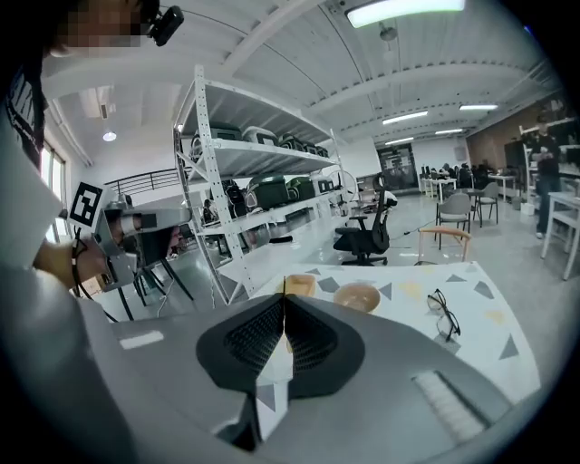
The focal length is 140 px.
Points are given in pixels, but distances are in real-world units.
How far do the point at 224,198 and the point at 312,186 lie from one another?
0.97 m

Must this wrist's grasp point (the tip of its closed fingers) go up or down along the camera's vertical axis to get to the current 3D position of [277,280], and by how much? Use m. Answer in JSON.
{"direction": "down", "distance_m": 0.159}

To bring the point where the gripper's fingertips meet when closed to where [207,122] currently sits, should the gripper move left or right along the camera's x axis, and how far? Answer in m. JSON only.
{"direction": "left", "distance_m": 0.378}

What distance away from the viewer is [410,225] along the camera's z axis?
7.485 feet

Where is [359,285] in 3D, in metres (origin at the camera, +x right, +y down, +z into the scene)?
(0.187, 0.150, 0.334)

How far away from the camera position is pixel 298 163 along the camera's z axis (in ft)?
4.46

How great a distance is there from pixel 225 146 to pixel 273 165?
0.69 meters

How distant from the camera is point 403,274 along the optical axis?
0.36 m

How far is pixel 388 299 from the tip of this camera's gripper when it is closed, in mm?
363

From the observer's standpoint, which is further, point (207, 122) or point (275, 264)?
point (275, 264)

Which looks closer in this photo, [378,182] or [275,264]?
[275,264]

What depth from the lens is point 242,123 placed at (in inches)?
38.90

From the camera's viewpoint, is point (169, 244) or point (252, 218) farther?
point (252, 218)

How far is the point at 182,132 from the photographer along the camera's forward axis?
780 mm

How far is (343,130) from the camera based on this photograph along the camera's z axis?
3.57 m

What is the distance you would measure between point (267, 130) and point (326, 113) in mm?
2646

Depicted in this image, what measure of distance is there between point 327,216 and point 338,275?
1.86 meters

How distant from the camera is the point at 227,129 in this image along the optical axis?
687mm

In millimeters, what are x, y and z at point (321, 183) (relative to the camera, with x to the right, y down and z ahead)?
(350, -523, 1482)

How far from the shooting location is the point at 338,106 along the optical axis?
2.25 metres

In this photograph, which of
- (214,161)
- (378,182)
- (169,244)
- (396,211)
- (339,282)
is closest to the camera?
(169,244)

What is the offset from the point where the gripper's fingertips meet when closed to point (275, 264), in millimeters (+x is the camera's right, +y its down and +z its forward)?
(-102, 193, 853)

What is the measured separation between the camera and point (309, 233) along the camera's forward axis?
1.51 metres

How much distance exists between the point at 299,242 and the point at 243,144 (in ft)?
3.09

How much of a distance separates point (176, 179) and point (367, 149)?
7.49m

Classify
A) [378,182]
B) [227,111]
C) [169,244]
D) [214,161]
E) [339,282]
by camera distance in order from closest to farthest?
1. [169,244]
2. [339,282]
3. [214,161]
4. [227,111]
5. [378,182]

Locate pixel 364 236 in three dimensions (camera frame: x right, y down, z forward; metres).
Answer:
(0.730, 0.062, 1.245)
